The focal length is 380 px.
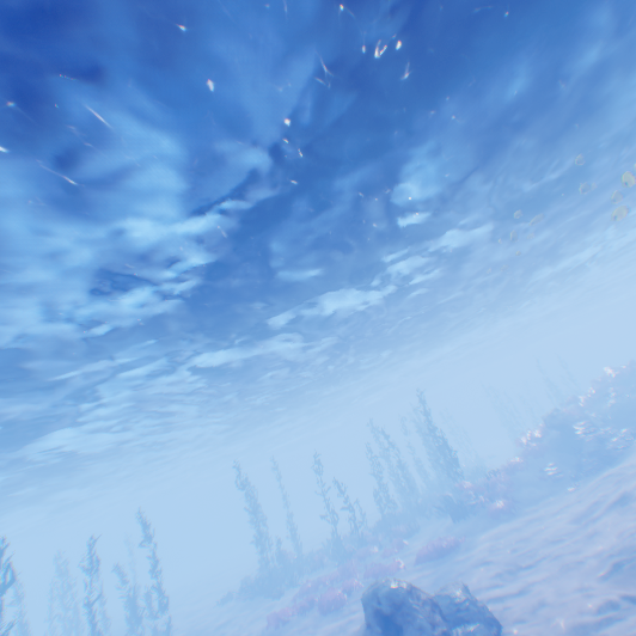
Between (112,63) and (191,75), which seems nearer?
(112,63)

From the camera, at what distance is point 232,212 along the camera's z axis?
1063cm

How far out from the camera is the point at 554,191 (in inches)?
644

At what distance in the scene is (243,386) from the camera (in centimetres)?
2706

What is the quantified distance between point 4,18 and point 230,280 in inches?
351

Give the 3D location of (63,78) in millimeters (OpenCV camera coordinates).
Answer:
(-4153, -3962, 6378)

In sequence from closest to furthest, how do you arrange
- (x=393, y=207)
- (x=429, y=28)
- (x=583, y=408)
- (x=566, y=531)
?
(x=429, y=28) < (x=393, y=207) < (x=566, y=531) < (x=583, y=408)

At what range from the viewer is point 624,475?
1547 centimetres

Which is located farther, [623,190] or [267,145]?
[623,190]

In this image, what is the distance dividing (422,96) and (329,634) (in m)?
19.3

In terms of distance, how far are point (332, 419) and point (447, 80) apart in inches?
2361

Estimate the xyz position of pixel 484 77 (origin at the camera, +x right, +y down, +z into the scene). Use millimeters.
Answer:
(4219, -6086, 9170)

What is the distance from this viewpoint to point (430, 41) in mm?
7820

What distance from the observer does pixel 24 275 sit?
10.2 metres

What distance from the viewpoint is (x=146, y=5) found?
581 cm

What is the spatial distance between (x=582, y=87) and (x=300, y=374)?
23.9m

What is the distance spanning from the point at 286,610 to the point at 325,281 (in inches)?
660

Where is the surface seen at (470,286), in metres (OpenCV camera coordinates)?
(10.16, -2.16, 24.73)

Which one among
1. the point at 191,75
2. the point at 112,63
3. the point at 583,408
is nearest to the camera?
the point at 112,63

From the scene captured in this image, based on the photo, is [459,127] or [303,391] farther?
[303,391]

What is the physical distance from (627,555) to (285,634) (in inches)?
569

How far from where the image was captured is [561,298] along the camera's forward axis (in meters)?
40.7

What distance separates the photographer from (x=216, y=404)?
28894mm
